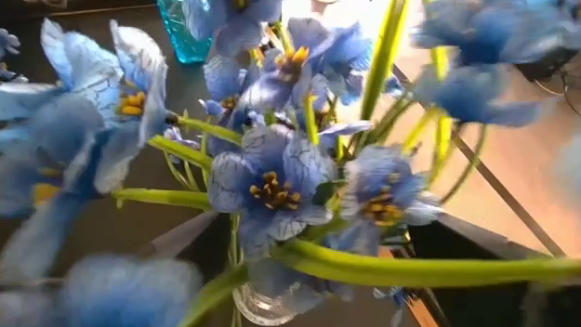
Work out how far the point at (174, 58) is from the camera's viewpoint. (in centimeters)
The camera is separated from the point at (174, 58) by 48.4 cm.
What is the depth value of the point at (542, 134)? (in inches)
The estimated depth of the point at (542, 134) from the camera is 83.2 in.
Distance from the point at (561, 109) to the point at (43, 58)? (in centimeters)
Between the point at (43, 58) and the point at (561, 109), the distance is 311.2 cm.
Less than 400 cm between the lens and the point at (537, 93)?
Yep
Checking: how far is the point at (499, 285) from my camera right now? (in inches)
The point at (499, 285) sits 2.6 in from the camera.
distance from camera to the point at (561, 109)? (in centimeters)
In this image, the depth of the point at (561, 109) is roughly 230.7 cm.
